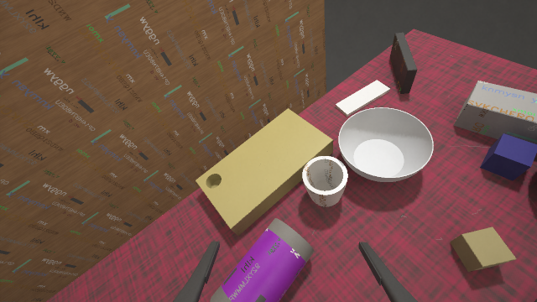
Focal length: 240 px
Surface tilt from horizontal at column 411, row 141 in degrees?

58°

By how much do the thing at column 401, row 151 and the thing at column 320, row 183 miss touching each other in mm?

9 mm

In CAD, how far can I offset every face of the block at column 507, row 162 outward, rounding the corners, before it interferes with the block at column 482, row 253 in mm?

86 mm

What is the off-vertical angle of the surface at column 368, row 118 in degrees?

19°

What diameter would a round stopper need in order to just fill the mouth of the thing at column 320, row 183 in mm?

43 mm

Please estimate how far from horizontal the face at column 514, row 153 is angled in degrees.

0°

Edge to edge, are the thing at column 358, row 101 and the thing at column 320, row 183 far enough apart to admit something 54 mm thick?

yes

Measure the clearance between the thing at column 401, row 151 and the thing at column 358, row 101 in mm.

44 mm

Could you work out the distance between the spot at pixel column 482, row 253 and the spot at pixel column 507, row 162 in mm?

117 mm

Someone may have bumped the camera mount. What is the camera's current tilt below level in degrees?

54°

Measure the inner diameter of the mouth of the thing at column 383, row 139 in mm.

106 mm

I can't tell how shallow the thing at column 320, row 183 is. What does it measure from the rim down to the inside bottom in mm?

47 mm

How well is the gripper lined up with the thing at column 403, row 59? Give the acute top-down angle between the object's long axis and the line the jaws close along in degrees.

85°

